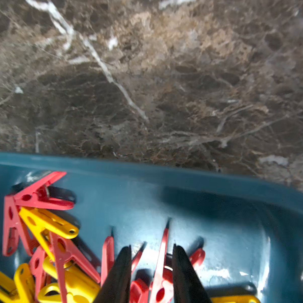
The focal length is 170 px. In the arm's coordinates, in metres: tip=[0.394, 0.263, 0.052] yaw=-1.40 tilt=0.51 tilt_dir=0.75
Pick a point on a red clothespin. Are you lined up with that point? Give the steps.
Red clothespin: at (163, 249)
Where the gripper would land: (164, 226)
Gap right in the picture ≈ 0.001 m
Gap up in the picture ≈ -0.014 m
Picture right, in the arm's axes = (cos(yaw), sin(yaw)) = (cos(-1.40), sin(-1.40)) = (0.170, -0.985)
Picture up, in the arm's axes = (-sin(yaw), cos(yaw)) = (0.985, 0.170)
Move = gap right × picture right + gap up × picture up = 0.001 × (0.170, -0.985) + (-0.014) × (0.985, 0.170) = (-0.014, -0.003) m
Goal = tip + move = (0.394, 0.263) + (-0.014, -0.003) = (0.380, 0.260) m
Length of the move = √((-0.014)² + (-0.003)²) = 0.014 m
Lined up (within 0.02 m)? 0.014 < 0.02, so yes
